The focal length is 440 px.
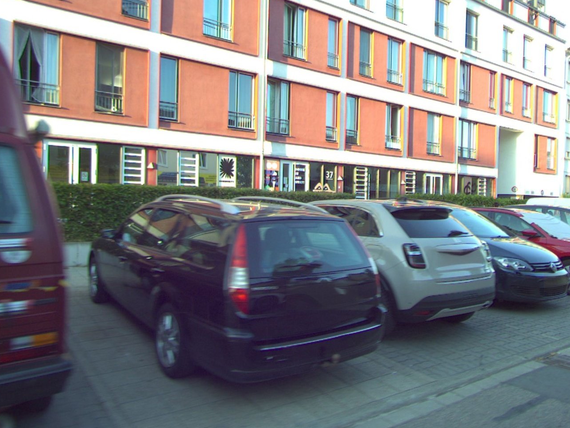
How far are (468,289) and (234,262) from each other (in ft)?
10.5

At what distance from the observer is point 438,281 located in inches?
187

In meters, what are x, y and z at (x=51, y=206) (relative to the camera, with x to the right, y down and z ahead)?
(-1.37, -0.04, 2.49)

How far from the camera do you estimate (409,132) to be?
2535 cm

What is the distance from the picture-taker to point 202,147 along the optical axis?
17.6 metres

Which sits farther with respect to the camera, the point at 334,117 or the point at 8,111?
the point at 334,117

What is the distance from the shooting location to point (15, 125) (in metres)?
2.56

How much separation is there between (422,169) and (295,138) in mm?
9670

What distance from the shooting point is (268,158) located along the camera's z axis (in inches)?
774

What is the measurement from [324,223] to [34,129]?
230 centimetres

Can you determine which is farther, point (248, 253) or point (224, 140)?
point (224, 140)

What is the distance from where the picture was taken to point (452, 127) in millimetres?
27765

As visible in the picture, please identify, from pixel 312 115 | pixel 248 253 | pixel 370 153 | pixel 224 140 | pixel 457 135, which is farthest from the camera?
pixel 457 135

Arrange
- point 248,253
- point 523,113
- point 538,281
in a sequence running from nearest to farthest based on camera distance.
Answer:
1. point 248,253
2. point 538,281
3. point 523,113

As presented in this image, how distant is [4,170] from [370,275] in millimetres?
2974

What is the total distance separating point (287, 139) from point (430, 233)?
15.7 m

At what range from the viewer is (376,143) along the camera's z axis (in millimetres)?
23718

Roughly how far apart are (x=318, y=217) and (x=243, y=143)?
15369mm

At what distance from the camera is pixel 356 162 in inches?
904

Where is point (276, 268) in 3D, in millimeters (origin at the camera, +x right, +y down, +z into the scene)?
(-83, 469, 3906)

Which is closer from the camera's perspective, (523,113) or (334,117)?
(334,117)

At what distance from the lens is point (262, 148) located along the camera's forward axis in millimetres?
19393

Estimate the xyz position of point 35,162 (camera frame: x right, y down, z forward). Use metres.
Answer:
(-1.49, -0.29, 2.54)
